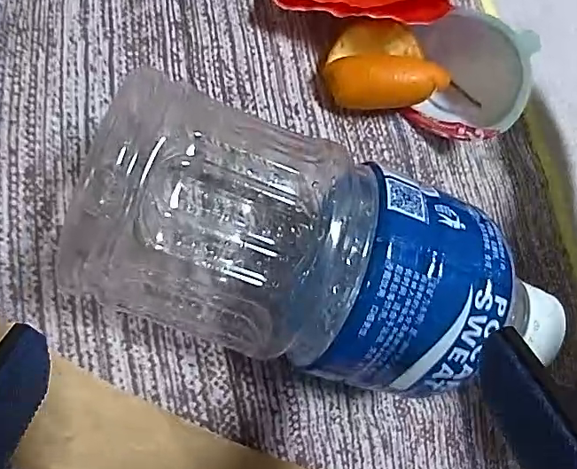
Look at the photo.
Say the depth of the spot at (323, 50). Answer in m.
Around 0.217 m.
Is the spot at (253, 277) nearer than 0.06 m to the camera or not? Return a boolean.
False
Estimate the camera's range to the spot at (385, 179). Answer in m.
Around 0.137 m.
In three-dimensional space, how far apart are the spot at (167, 338) and the spot at (385, 179) (m)?
Around 0.083 m.
Which has the lower depth value, the spot at (446, 224) or the spot at (59, 315)?
The spot at (446, 224).
What's the as-the-crow-flies distance from the spot at (59, 315) to the spot at (394, 68) (m)?
Around 0.148 m.
Nearer to camera: the spot at (394, 68), or the spot at (167, 338)?
The spot at (167, 338).
